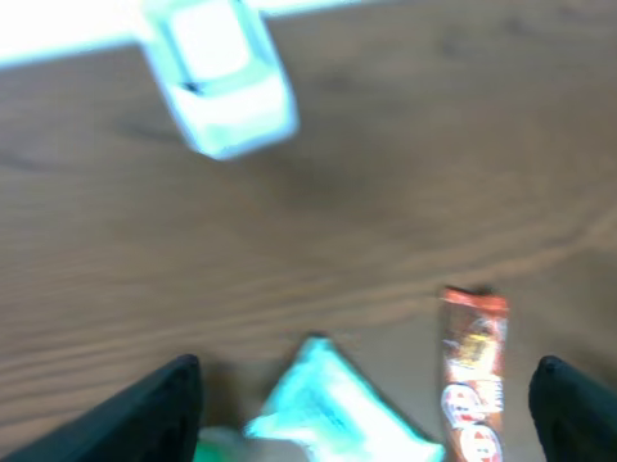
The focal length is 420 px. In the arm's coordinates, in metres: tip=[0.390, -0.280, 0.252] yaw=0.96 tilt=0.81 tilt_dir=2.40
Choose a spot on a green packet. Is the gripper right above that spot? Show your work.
Green packet: pixel (325, 411)
Where the gripper would land: (320, 381)
Error right in the picture ≈ 0.005 m
Error up in the picture ≈ -0.023 m
Picture right, in the arm's axes = (cos(yaw), sin(yaw)) = (cos(0.96), sin(0.96)) = (0.574, 0.819)
Picture up, in the arm's axes = (-sin(yaw), cos(yaw)) = (-0.819, 0.574)
Move = error right * picture right + error up * picture up = 0.005 * (0.574, 0.819) + (-0.023) * (-0.819, 0.574) = (0.022, -0.009) m
Target = tip + move = (0.390, -0.280) + (0.022, -0.009) = (0.412, -0.289) m
Distance to move = sqrt(0.022^2 + (-0.009)^2) = 0.024 m
Lined up (within 0.02 m)? 0.024 >= 0.02, so no
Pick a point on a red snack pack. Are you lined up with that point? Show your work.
Red snack pack: pixel (473, 312)
Where the gripper would land: (320, 381)
Error right in the picture ≈ 0.133 m
Error up in the picture ≈ 0.058 m
Picture right, in the arm's axes = (cos(yaw), sin(yaw)) = (cos(0.96), sin(0.96)) = (0.574, 0.819)
Picture up, in the arm's axes = (-sin(yaw), cos(yaw)) = (-0.819, 0.574)
Move = error right * picture right + error up * picture up = 0.133 * (0.574, 0.819) + 0.058 * (-0.819, 0.574) = (0.029, 0.142) m
Target = tip + move = (0.390, -0.280) + (0.029, 0.142) = (0.419, -0.138) m
Distance to move = sqrt(0.029^2 + 0.142^2) = 0.145 m
Lined up (within 0.02 m)? 0.145 >= 0.02, so no
